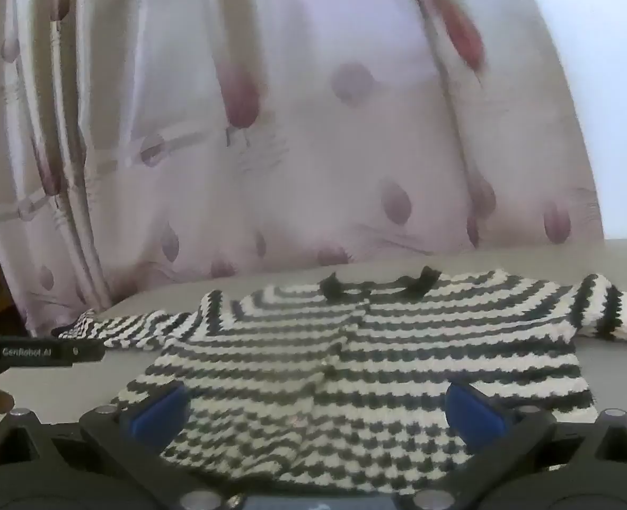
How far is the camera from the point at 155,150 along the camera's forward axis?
2.529ft

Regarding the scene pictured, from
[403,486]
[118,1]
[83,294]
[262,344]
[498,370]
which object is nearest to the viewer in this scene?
[403,486]

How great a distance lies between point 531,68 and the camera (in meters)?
0.559

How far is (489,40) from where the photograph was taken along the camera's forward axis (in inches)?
22.36

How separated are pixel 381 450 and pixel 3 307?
1228mm

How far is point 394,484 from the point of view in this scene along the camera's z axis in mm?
203

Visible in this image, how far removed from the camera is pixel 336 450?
0.794 ft

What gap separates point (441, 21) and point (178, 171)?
1.931 ft

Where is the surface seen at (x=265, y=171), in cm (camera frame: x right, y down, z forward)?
(-8.9, -15.6, 71.6)

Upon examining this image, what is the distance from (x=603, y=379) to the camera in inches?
9.14

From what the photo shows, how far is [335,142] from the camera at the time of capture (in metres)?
0.690

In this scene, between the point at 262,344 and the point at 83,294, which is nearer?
the point at 262,344

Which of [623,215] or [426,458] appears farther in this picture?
[623,215]

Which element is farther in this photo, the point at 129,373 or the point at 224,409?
the point at 129,373

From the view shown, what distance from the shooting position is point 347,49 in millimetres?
653

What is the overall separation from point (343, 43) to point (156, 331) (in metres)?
0.590

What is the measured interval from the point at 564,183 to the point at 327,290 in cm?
46.0

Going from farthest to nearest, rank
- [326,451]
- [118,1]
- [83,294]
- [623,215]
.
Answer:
1. [83,294]
2. [118,1]
3. [623,215]
4. [326,451]

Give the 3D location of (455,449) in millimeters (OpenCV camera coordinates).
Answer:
(92, 124, 219)

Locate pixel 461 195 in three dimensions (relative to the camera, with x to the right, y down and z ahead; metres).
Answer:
(0.258, -0.108, 0.650)

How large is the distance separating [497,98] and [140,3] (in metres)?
0.780

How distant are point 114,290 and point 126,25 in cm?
63.8

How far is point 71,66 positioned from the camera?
0.735m
